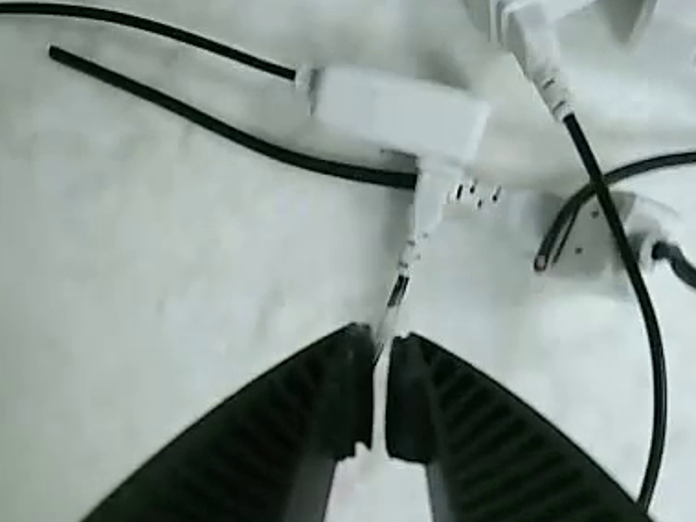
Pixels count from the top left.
Input: I wonder if pixel [460, 502] is further away from the camera than the white outlet socket at [377, 105]. Yes or no?
Output: no
Input: How much further from the lens than pixel [287, 377] is the two-prong plug at [447, 188]? A rough figure will do.
Output: 128mm
Input: I'd like to know the distance between the two-prong plug at [447, 188] and the white outlet socket at [377, 105]. A rough figure will do.
Output: 33mm
Input: If I'm looking through this camera, how far away is pixel [399, 52]? A rough figure will do.
Output: 260mm
